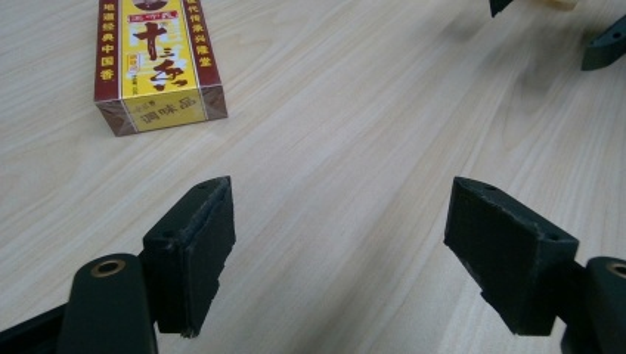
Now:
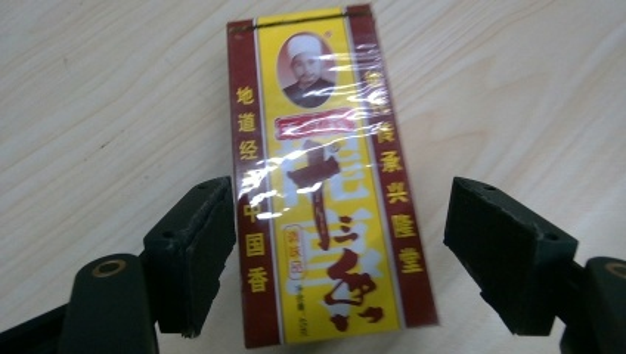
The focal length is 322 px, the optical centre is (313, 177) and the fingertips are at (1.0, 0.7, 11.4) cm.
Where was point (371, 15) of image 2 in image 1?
out of view
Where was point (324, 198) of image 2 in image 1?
[155, 41]
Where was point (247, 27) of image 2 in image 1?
out of view
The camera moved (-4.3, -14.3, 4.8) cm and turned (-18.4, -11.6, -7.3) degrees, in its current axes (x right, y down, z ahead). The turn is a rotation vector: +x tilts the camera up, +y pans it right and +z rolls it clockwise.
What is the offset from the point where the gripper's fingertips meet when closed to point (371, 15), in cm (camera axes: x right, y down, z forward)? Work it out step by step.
Match in image 1: out of view, so can't triangulate
Depth ≈ 12.6 cm
Right of the camera = (x − centre x) × depth ÷ focal length = (371 − 313) × 12.6 ÷ 322 = 2.3 cm
Down from the camera = (y − centre y) × depth ÷ focal length = (15 − 177) × 12.6 ÷ 322 = -6.3 cm
Offset = (right, down, depth) − fingertips = (2.3, -6.3, 12.6) − (1.0, 0.7, 11.4) = (1.3, -7.0, 1.2) cm
Between the fingers? no
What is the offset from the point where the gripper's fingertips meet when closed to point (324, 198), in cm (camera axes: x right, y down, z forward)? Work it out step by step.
Match in image 1: (155, 41)
Lens distortion: small
Corrected for the turn = (155, 41) rotated by (18.4, 11.6, 7.3) degrees = (232, -107)
Disparity in y = -107 − 198 = -305 px
Pixels from centre = -107 − 177 = -284 px
Depth = (focal length × move down − pixels from centre × move ahead) ÷ disparity = (322 × (-14.3) − (-284) × 4.8) ÷ (-305) = (-4604.6 − (-1363.2)) ÷ (-305) = -3241.4 ÷ (-305) = 10.6 cm
Right of the camera = (x − centre x) × depth ÷ focal length = (324 − 313) × 10.6 ÷ 322 = 0.4 cm
Down from the camera = (y − centre y) × depth ÷ focal length = (198 − 177) × 10.6 ÷ 322 = 0.7 cm
Offset = (right, down, depth) − fingertips = (0.4, 0.7, 10.6) − (1.0, 0.7, 11.4) = (-0.6, 0.0, -0.8) cm
Between the fingers? yes
